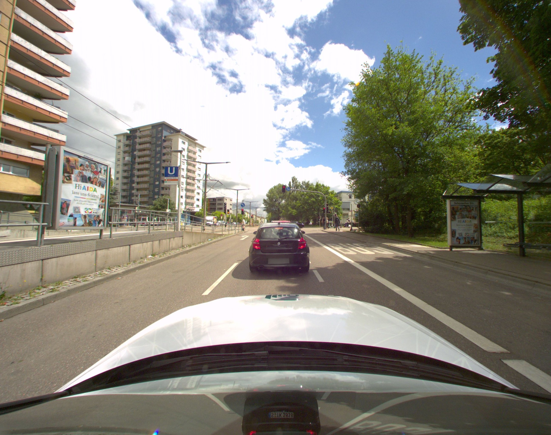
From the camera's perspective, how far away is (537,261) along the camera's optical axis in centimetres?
647

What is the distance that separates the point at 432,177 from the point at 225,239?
47.0 ft

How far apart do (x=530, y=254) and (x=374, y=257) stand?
6596mm

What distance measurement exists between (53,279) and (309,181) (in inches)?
2751

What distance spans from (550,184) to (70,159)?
42.5 feet

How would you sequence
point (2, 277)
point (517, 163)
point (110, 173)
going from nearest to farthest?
point (2, 277) < point (110, 173) < point (517, 163)

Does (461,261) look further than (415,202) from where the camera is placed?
No

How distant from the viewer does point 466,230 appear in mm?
9002

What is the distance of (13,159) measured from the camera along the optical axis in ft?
66.6

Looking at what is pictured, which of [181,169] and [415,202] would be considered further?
[415,202]

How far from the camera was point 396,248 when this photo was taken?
32.0ft

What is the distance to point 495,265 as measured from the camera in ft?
19.2

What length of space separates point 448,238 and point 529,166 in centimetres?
2788

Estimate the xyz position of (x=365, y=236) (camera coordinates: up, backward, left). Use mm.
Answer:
(-1567, -15913, -6678)

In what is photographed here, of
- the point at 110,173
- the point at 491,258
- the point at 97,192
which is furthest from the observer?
the point at 491,258

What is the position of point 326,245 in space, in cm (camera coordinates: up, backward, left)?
(-165, -1194, -274)

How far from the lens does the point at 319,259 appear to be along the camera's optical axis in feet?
25.3

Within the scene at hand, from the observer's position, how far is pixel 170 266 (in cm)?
674

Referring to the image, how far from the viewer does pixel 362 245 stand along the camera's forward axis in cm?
1196

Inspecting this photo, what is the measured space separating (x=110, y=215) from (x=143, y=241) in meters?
1.57

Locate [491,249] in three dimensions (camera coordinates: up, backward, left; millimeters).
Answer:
(-1378, -8582, -8846)

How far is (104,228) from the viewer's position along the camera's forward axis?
19.0 feet

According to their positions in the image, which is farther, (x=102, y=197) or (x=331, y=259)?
(x=331, y=259)
